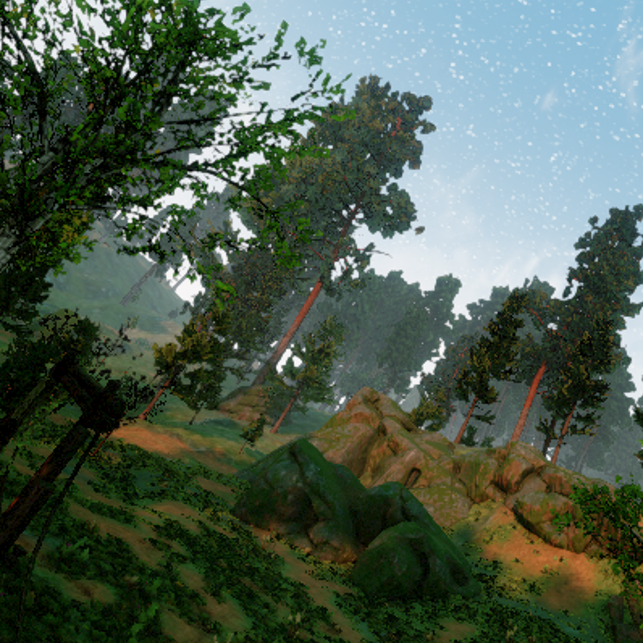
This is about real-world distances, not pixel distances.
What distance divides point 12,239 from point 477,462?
33.2m

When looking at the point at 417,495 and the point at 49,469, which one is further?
the point at 417,495

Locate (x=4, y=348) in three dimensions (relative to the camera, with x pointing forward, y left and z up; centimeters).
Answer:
(5762, 3232, -231)

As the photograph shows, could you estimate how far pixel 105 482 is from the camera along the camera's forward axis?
25.8m

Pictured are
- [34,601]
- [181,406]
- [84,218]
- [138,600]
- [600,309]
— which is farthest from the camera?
[181,406]

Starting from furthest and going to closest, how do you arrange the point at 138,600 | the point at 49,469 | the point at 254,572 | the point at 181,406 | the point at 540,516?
the point at 181,406, the point at 540,516, the point at 254,572, the point at 138,600, the point at 49,469

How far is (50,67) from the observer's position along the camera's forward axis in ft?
54.9

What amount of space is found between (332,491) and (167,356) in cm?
2086

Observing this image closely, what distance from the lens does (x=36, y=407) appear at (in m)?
10.5

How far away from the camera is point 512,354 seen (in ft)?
161

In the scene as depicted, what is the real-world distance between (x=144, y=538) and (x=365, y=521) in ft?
50.5

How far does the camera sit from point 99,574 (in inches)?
507

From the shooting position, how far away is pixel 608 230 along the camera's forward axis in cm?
6589

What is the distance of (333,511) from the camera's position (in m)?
29.2

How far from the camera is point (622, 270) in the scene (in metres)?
61.2

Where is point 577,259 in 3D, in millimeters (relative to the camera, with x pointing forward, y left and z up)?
(64497, -33918, 8267)

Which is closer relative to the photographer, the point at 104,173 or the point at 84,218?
the point at 104,173

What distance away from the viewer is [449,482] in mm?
38184

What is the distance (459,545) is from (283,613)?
18510 millimetres

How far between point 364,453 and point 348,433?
1963 mm

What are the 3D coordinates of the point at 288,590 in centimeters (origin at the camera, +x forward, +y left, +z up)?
(2101, 108, -1002)

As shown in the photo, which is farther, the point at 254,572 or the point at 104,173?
the point at 254,572

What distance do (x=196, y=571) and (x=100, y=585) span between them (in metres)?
5.53
